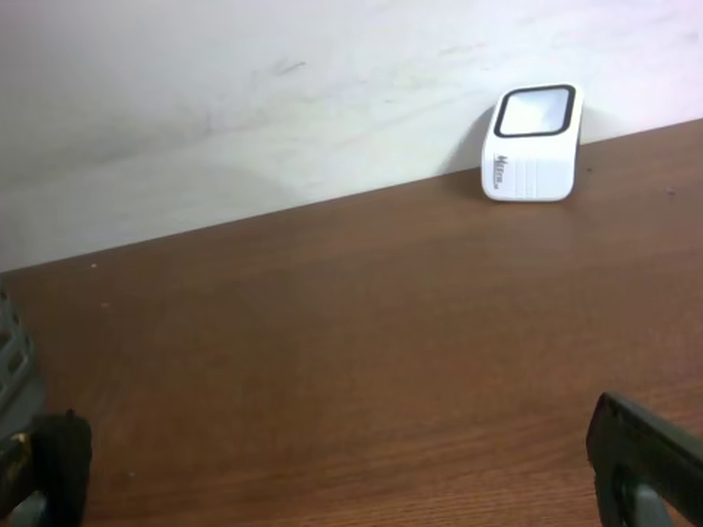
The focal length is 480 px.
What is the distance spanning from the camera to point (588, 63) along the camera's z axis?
22.10 inches

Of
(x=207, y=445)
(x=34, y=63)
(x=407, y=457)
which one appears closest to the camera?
(x=407, y=457)

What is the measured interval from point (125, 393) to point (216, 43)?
389 mm

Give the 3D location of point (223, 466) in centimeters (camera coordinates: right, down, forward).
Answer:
(-8.2, 13.0, 29.8)

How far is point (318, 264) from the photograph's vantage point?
1.610 ft

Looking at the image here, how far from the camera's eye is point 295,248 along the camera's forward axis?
20.89 inches

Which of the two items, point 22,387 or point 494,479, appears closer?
point 494,479

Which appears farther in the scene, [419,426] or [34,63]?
[34,63]

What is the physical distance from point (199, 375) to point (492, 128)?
1.291 ft

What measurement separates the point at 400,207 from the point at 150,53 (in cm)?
33.9

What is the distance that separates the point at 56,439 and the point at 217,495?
0.23m

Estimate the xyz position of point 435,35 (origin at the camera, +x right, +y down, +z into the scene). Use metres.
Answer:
(0.094, -0.256, 0.538)

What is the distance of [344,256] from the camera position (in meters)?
0.49

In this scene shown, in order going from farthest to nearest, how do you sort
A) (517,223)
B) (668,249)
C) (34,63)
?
(34,63), (517,223), (668,249)

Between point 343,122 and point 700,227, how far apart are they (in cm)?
37.6

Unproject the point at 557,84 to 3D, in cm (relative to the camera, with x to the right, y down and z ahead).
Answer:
(24.2, -21.1, 57.1)

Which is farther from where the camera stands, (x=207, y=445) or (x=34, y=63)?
(x=34, y=63)

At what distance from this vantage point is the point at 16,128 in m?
0.56

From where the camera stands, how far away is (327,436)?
0.30 m

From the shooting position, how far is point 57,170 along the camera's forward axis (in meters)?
0.59

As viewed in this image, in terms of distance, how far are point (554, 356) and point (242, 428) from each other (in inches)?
8.52

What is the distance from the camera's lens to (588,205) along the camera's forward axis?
0.48m

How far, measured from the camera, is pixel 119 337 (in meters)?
0.45
